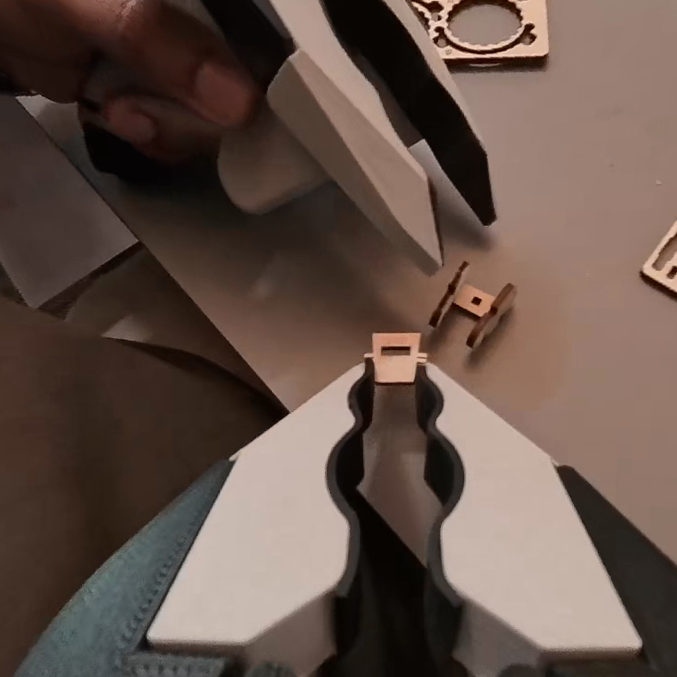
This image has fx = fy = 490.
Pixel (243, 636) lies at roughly 6.1cm from the camera.
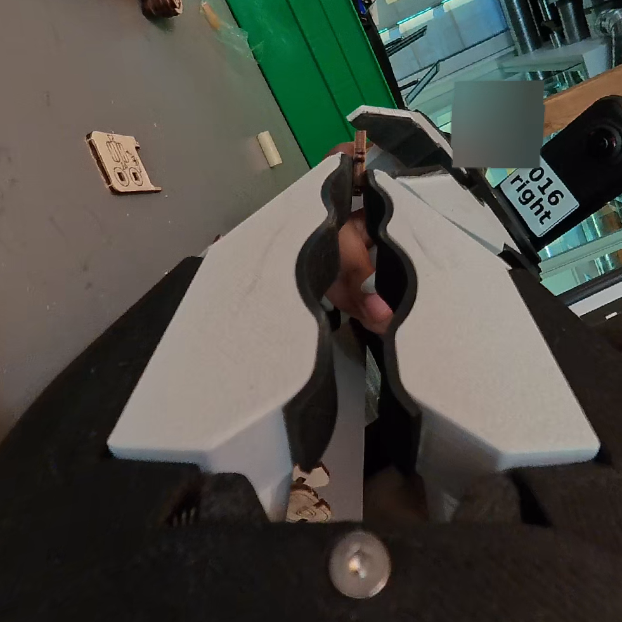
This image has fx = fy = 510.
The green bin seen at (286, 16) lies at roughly 41.8cm from the camera.
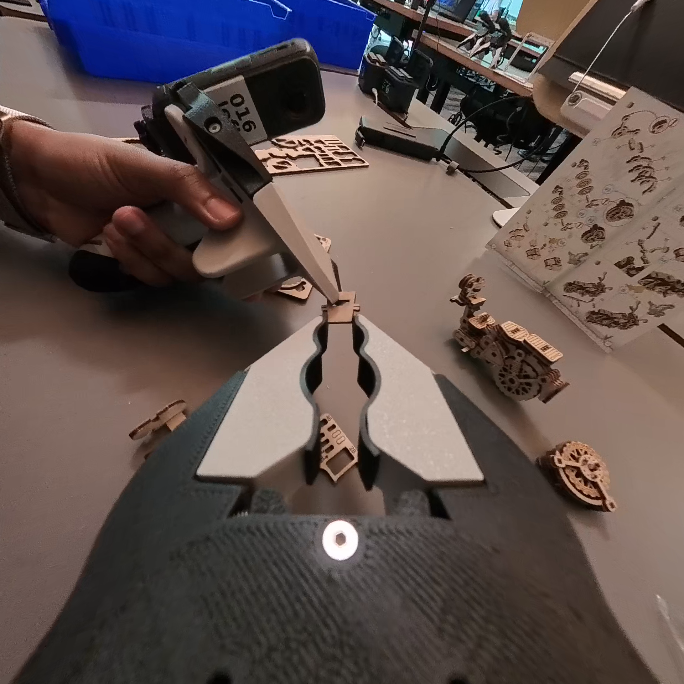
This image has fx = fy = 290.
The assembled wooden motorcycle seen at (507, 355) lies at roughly 21.7cm from the camera.
